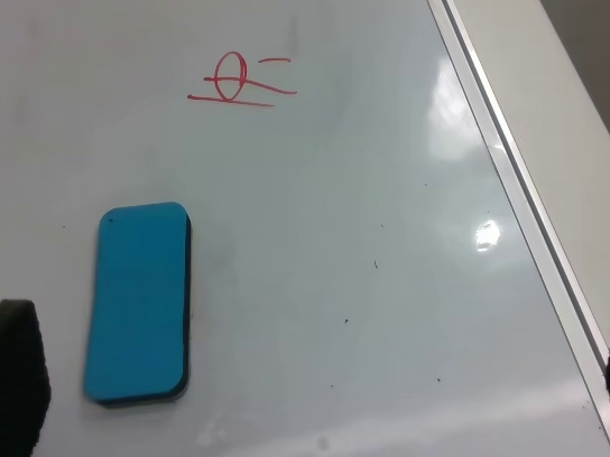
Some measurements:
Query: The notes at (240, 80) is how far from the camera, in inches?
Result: ~19.2 inches
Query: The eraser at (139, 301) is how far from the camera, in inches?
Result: ~14.7 inches
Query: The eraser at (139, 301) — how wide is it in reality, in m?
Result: ~0.052 metres
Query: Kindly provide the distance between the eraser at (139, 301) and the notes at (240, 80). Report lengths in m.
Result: ~0.185 metres
